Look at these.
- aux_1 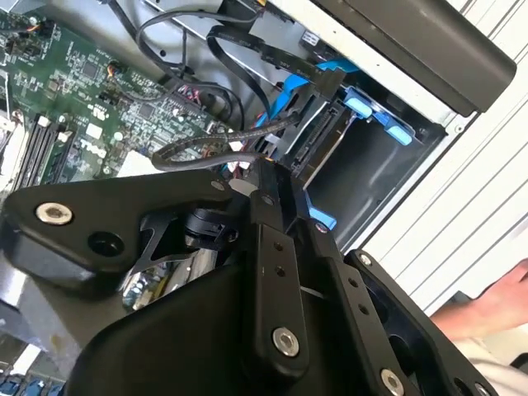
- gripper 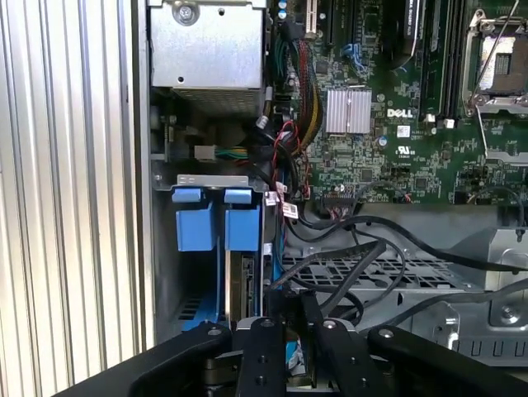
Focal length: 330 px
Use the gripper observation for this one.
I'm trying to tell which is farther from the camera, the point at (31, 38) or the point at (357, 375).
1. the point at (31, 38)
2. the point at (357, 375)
1
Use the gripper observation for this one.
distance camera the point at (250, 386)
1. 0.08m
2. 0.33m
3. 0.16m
1
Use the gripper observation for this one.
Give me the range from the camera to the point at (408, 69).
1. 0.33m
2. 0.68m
1
